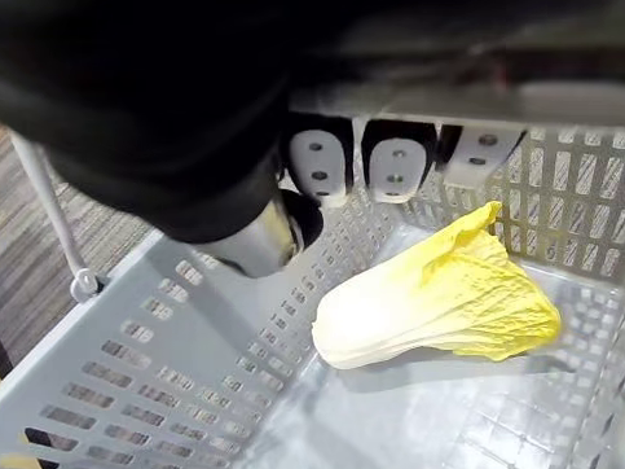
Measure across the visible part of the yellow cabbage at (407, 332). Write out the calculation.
Physical size: about 15.6 cm
Opposite edges: (340, 368), (523, 270)
Size in pixels = sqrt((523 - 340)^2 + (368 - 270)^2) = 208 px
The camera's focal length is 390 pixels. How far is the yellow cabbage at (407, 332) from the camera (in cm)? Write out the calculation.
Distance from the camera = focal length * physical size / size in pixels = 390 * 15.6 / 208 = 29.2 cm
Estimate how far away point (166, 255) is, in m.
0.22
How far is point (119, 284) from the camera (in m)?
0.21
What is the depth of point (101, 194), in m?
0.07
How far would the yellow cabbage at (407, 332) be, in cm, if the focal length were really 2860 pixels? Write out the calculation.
Distance from the camera = focal length * physical size / size in pixels = 2860 * 15.6 / 208 = 214.5 cm
